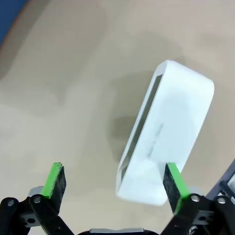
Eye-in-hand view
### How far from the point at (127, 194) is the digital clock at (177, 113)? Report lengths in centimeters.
I get 8.6 centimeters.

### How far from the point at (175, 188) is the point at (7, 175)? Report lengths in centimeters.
I get 25.7 centimeters.

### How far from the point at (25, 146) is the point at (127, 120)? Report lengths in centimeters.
I get 14.8 centimeters.

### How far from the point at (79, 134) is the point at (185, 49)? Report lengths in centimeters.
I get 16.9 centimeters.

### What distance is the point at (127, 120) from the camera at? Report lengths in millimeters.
Roughly 214 millimeters from the viewpoint.

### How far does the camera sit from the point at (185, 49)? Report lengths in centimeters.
Approximately 19.6 centimeters.

